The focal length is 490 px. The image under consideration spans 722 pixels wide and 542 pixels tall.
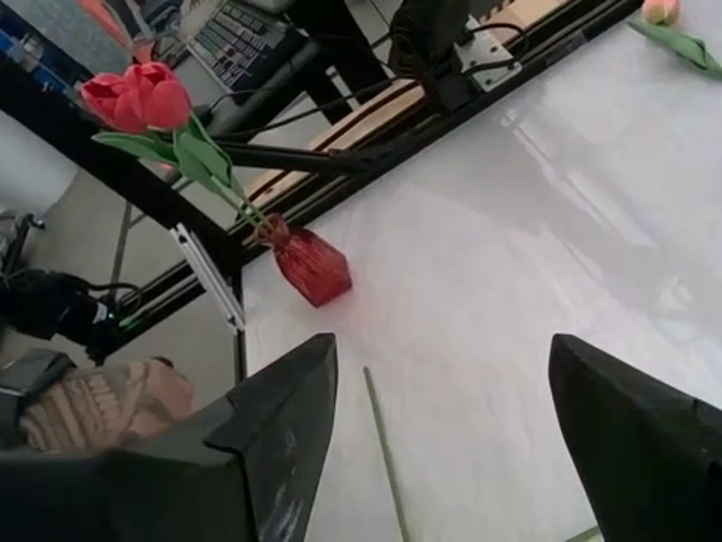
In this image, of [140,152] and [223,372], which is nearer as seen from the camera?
[140,152]

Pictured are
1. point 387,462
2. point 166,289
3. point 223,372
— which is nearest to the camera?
point 387,462

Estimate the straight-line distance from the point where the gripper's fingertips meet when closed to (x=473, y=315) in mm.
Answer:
348

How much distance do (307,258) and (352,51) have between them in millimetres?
527

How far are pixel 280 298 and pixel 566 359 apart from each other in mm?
543

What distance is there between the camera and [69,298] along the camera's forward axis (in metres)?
0.717

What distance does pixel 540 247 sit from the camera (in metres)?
0.444

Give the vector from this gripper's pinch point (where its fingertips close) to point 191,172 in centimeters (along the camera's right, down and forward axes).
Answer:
(-15.2, -9.7, 28.7)

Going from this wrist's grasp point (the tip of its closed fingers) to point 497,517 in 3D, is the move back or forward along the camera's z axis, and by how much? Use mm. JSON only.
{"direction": "forward", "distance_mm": 233}

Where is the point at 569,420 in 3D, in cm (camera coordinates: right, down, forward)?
(4.1, 2.9, 9.1)

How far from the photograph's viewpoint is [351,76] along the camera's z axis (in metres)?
0.912

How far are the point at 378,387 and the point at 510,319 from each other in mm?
140

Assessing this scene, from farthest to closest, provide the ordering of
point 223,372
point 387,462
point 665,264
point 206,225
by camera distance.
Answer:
1. point 206,225
2. point 223,372
3. point 387,462
4. point 665,264

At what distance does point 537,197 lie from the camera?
47.7 centimetres

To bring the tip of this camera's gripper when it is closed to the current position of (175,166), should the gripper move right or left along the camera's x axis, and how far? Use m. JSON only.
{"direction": "left", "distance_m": 0.163}

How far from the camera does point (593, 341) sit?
0.370m

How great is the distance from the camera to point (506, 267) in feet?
1.488

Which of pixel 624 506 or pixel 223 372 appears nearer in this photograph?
pixel 624 506

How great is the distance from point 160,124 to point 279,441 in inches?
11.51

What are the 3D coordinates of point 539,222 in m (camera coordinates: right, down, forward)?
(0.174, -0.048, 0.460)

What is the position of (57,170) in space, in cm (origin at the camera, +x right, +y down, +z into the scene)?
(-256.6, -85.0, 431.8)

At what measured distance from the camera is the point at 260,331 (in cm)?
60.3

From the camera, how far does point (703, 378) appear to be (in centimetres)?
31.3

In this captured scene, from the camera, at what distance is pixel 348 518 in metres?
0.406

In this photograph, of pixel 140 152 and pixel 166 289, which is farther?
pixel 166 289

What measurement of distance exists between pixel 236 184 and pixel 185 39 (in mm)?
968

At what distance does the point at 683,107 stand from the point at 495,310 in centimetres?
26.7
